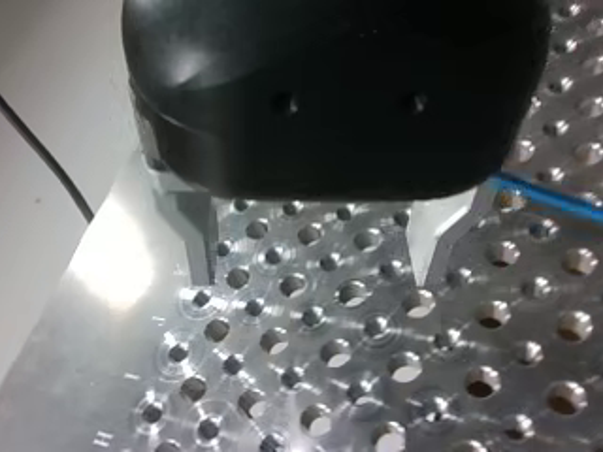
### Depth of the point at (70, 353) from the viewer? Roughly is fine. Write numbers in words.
Nineteen centimetres.

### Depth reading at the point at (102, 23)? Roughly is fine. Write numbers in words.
One hundred sixty-four centimetres.

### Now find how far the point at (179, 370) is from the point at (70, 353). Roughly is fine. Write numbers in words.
Four centimetres.

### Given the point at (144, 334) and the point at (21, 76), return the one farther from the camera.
The point at (21, 76).

